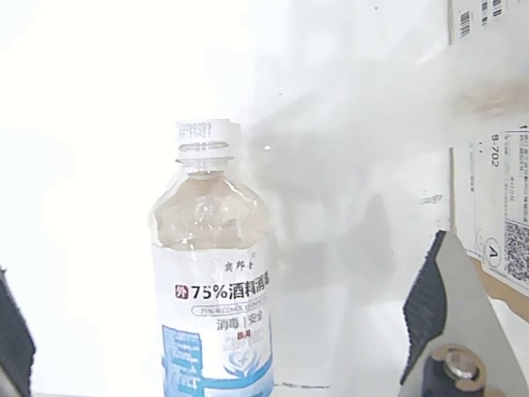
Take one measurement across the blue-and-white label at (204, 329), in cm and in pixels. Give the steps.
Real span ~ 5.9 cm
Endpoints: (162, 332), (271, 326)
Span in pixels = sqrt((271 - 162)**2 + (332 - 326)**2) = 109 px
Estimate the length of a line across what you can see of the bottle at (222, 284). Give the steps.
Real span ~ 6.0 cm
Endpoints: (155, 287), (269, 283)
Span in pixels = sqrt((269 - 155)**2 + (287 - 283)**2) = 114 px
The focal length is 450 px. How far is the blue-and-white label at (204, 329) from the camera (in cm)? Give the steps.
Depth = focal length * real span / span in pixels = 450 * 5.9 / 109 = 24.4 cm
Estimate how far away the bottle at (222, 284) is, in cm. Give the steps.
Depth = focal length * real span / span in pixels = 450 * 6.0 / 114 = 23.7 cm
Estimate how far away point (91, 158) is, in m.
0.282
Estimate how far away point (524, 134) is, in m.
0.191
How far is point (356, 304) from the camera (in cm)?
29.0
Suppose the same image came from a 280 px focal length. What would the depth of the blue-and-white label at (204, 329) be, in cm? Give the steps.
Depth = focal length * real span / span in pixels = 280 * 5.9 / 109 = 15.2 cm
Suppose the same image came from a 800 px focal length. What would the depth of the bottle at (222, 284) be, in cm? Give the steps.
Depth = focal length * real span / span in pixels = 800 * 6.0 / 114 = 42.1 cm
